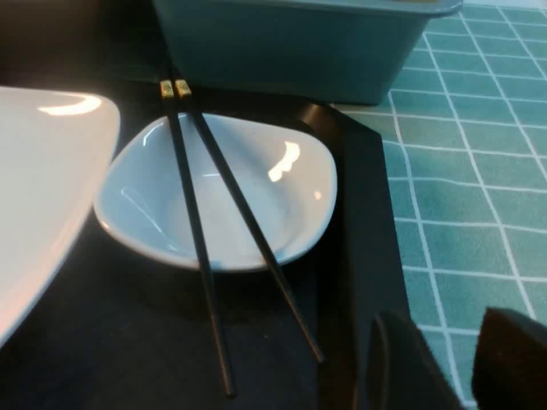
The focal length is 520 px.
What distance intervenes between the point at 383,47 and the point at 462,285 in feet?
0.575

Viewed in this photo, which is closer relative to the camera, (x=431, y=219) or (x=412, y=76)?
(x=431, y=219)

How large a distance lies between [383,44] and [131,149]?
0.187 metres

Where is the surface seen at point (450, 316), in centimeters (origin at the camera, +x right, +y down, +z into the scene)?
(9.1, 5.8, 26.9)

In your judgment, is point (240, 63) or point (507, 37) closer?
point (240, 63)

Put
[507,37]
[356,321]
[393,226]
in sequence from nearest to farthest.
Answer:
1. [356,321]
2. [393,226]
3. [507,37]

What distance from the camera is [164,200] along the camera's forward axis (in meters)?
0.302

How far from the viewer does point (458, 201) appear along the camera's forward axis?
337mm

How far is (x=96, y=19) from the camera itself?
1.233 ft

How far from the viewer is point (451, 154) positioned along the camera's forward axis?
37.5 cm

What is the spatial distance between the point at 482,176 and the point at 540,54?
21.9 cm

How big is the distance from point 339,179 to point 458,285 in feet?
0.287

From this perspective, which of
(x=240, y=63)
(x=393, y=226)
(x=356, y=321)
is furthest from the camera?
(x=240, y=63)

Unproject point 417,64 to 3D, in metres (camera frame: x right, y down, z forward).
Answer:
(0.130, -0.127, 0.474)

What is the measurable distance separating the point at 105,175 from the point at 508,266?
23.0 centimetres

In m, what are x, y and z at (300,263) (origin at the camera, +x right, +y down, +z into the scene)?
(0.015, 0.032, 0.281)

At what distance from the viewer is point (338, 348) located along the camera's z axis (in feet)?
0.749

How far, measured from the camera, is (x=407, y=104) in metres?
0.422

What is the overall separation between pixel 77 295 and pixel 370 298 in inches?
5.67

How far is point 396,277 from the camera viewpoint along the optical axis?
242 millimetres

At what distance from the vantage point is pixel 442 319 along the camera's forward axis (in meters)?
0.268

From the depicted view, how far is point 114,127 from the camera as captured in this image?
320 mm
